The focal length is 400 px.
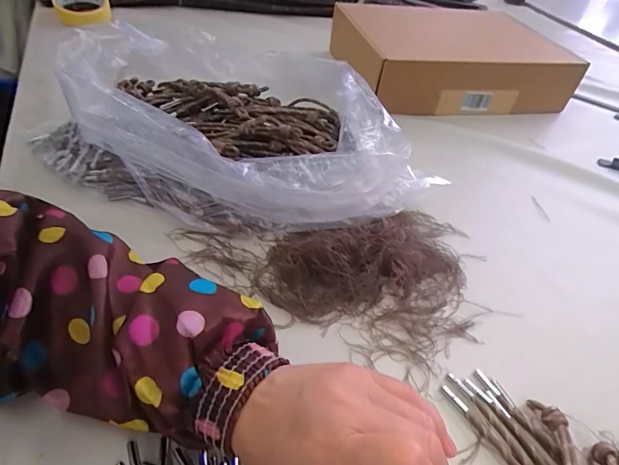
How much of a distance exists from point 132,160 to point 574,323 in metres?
0.453

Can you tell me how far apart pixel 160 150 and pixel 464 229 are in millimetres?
340

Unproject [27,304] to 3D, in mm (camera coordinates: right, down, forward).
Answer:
(-172, 44, 244)

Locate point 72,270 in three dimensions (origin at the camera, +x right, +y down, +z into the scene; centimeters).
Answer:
(-15.7, 2.5, 26.4)

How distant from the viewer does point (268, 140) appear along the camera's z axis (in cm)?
47.8

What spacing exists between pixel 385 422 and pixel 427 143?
436 mm

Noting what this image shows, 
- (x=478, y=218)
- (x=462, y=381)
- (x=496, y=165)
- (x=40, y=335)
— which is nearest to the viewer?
(x=40, y=335)

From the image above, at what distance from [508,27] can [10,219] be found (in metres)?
1.085

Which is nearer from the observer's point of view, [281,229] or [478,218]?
[281,229]

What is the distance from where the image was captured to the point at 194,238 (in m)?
0.404

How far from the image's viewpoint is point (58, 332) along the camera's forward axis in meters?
0.259

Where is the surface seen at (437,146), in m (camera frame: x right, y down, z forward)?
(0.174, -0.117, 0.544)

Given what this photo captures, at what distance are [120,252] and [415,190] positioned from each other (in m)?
0.316

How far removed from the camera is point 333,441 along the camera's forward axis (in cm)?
16.8

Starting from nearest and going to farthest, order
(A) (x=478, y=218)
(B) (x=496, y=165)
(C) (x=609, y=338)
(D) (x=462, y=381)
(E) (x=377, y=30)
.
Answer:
(D) (x=462, y=381)
(C) (x=609, y=338)
(A) (x=478, y=218)
(B) (x=496, y=165)
(E) (x=377, y=30)

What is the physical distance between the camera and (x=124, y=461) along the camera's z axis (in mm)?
259

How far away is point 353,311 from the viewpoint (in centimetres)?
36.3

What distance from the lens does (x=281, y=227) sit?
404mm

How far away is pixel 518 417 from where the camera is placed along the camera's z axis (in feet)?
1.016

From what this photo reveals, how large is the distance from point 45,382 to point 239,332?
12.8 centimetres

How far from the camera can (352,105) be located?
472 millimetres

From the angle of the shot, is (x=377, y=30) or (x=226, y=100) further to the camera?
(x=377, y=30)

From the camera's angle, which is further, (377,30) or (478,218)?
(377,30)
